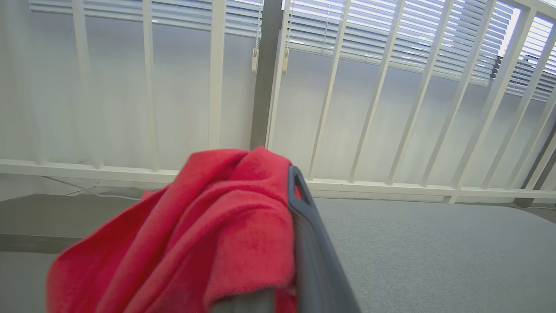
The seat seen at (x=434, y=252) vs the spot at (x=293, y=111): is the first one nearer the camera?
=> Yes
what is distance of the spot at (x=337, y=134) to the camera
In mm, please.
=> 1019 mm
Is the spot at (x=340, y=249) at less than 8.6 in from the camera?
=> No
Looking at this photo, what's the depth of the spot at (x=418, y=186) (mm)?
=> 994 mm
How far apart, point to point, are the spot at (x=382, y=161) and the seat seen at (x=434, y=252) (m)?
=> 0.680 m
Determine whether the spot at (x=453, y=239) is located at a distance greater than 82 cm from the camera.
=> No
